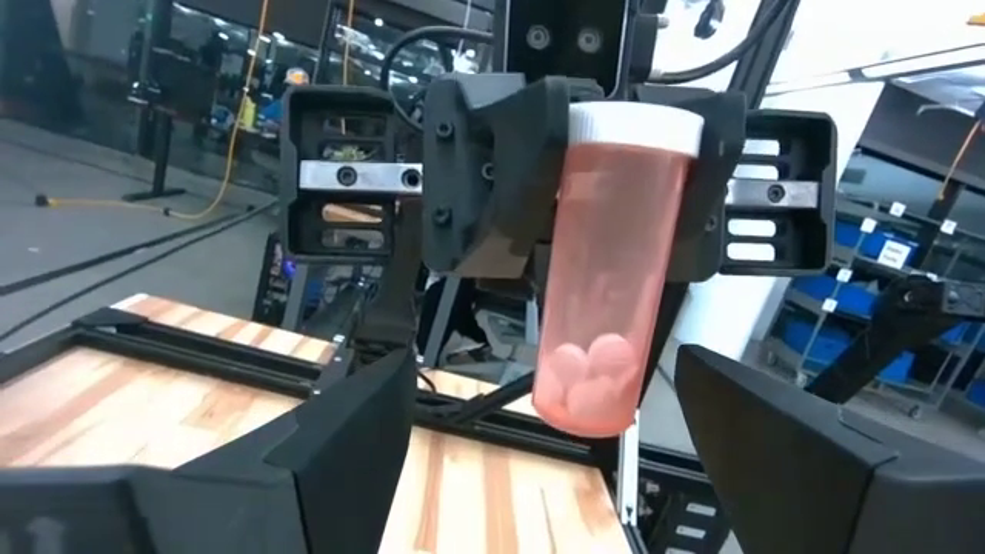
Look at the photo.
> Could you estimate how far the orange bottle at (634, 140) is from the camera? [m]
About 0.085 metres
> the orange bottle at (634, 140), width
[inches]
About 0.8 inches
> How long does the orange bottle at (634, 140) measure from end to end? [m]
About 0.064 metres
